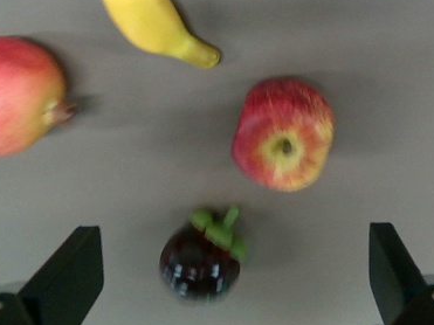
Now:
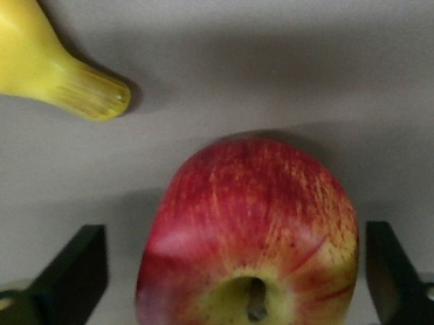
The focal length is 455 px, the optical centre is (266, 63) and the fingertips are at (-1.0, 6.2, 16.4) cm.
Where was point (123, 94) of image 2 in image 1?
[216, 54]
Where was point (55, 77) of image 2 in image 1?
[185, 46]
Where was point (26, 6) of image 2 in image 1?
[173, 12]
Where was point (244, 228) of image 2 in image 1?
[283, 114]
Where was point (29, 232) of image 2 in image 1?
[161, 125]
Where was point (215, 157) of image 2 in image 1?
[267, 86]
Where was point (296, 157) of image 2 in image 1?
[305, 87]
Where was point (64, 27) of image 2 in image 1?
[185, 20]
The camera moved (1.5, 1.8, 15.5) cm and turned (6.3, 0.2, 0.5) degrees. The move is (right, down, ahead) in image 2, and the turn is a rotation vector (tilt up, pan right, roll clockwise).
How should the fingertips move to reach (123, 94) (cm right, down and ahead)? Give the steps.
Match in image 1: (216, 54)
Lens distortion: small
With the camera's turn undone = (216, 54) rotated by (-6.3, -0.2, -0.5) degrees = (214, 105)
Shift in x = 214 - 123 = 91 px
Pixels from centre = 214 - 266 = -52 px
Depth = (focal length * move right - pixels from centre * move ahead) / shift = (455 * 1.5 - (-52) * 15.5) / 91 = (682.5 - (-806)) / 91 = 1488.5 / 91 = 16.4 cm
Right of the camera = (x - centre x) * depth / focal length = (123 - 266) * 16.4 / 455 = -5.2 cm
Down from the camera = (y - centre y) * depth / focal length = (94 - 63) * 16.4 / 455 = 1.1 cm
Offset = (right, down, depth) - fingertips = (-5.2, 1.1, 16.4) - (-1.0, 6.2, 16.4) = (-4.2, -5.1, 0.0) cm
Would closing now pinch that exact spot? no
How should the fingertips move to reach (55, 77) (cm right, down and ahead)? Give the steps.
Match in image 1: (185, 46)
Lens distortion: small
With the camera's turn undone = (185, 46) rotated by (-6.3, -0.2, -0.5) degrees = (183, 97)
Shift in x = 183 - 55 = 128 px
Pixels from centre = 183 - 266 = -83 px
Depth = (focal length * move right - pixels from centre * move ahead) / shift = (455 * 1.5 - (-83) * 15.5) / 128 = (682.5 - (-1286.5)) / 128 = 1969 / 128 = 15.4 cm
Right of the camera = (x - centre x) * depth / focal length = (55 - 266) * 15.4 / 455 = -7.1 cm
Down from the camera = (y - centre y) * depth / focal length = (77 - 63) * 15.4 / 455 = 0.5 cm
Offset = (right, down, depth) - fingertips = (-7.1, 0.5, 15.4) - (-1.0, 6.2, 16.4) = (-6.1, -5.7, -1.0) cm
Would closing now pinch that exact spot? no
